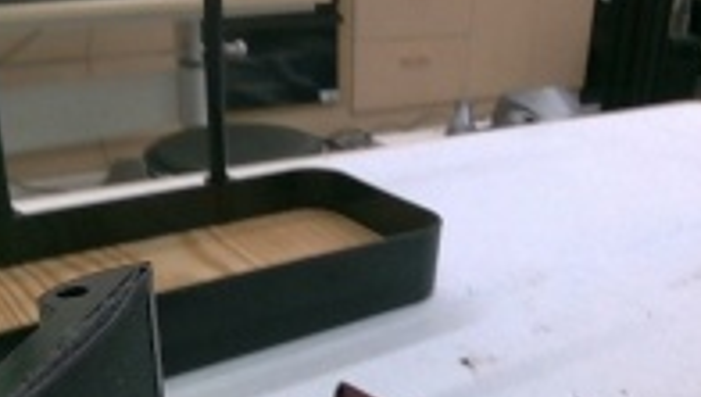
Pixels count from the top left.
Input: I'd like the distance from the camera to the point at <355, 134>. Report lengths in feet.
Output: 9.9 ft.
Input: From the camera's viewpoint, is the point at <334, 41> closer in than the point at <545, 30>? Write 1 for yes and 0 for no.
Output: 1
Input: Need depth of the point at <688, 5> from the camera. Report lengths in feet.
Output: 11.5 ft.
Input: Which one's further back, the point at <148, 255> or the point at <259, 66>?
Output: The point at <259, 66>.
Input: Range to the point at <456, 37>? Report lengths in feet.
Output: 10.4 ft.
